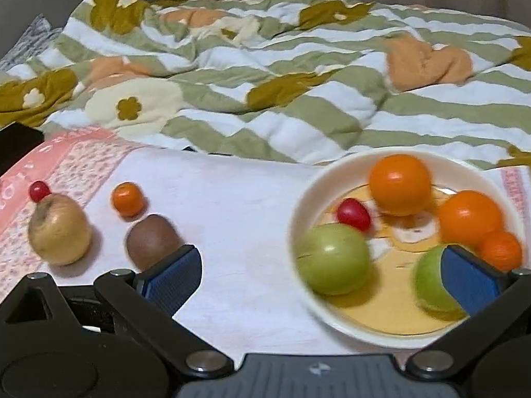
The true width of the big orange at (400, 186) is 54 millimeters.
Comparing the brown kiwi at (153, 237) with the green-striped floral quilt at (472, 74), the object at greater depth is the green-striped floral quilt.
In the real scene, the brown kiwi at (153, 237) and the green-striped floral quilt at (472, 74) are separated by 792 millimeters, point to point.
